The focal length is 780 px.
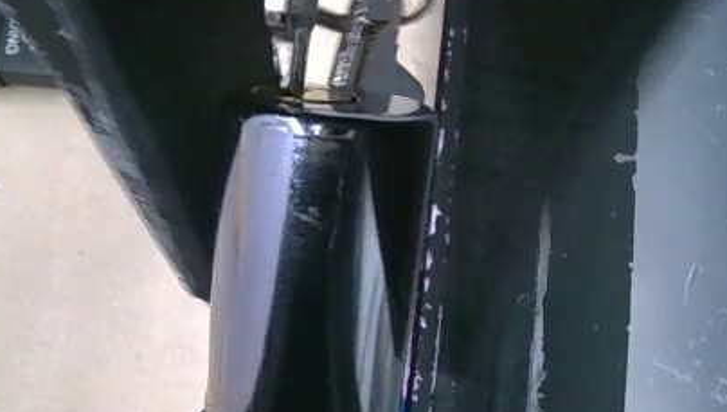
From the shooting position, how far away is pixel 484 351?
0.40 metres

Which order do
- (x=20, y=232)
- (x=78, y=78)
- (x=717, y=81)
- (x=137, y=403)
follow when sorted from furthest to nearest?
1. (x=717, y=81)
2. (x=20, y=232)
3. (x=137, y=403)
4. (x=78, y=78)

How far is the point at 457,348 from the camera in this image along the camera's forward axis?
1.325ft

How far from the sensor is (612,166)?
1.432ft

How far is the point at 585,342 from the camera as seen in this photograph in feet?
1.32

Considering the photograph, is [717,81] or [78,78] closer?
[78,78]

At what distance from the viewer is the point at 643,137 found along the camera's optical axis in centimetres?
44.2

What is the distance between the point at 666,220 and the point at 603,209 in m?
0.04

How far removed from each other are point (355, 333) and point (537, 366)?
1.089ft

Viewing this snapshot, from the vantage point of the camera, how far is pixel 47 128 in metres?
0.45

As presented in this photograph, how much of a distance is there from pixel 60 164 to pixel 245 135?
0.39 metres

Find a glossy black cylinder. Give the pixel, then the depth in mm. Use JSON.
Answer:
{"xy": [294, 297], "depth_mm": 85}

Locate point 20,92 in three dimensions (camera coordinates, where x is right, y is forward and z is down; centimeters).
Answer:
(-19.9, 45.2, -6.5)

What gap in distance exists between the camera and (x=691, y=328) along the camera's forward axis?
0.41m

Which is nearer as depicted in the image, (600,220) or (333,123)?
(333,123)

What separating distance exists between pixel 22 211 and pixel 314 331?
1.277 feet

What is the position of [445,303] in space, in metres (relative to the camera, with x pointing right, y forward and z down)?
(0.044, 0.413, 0.052)

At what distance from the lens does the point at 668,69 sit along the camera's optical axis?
1.497ft
